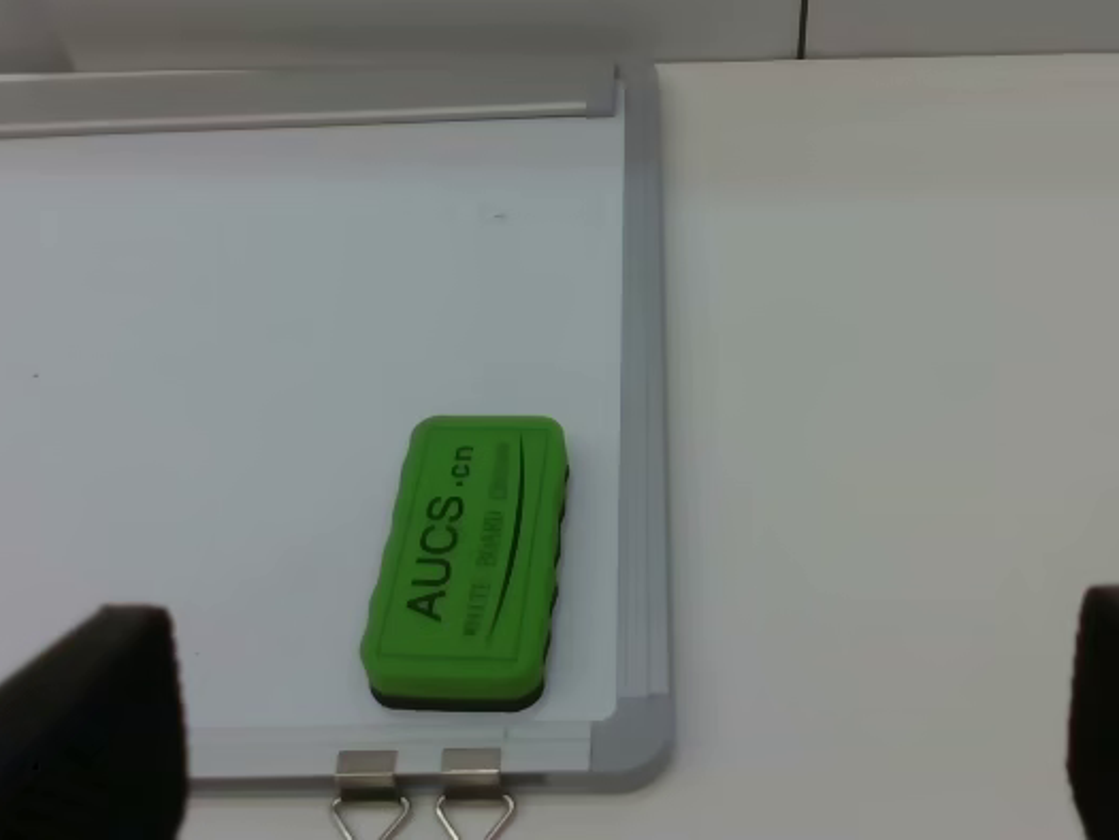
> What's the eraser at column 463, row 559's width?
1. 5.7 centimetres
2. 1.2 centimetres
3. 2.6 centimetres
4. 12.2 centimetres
1. 5.7 centimetres
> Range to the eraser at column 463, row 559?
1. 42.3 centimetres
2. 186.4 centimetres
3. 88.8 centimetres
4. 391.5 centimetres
1. 42.3 centimetres
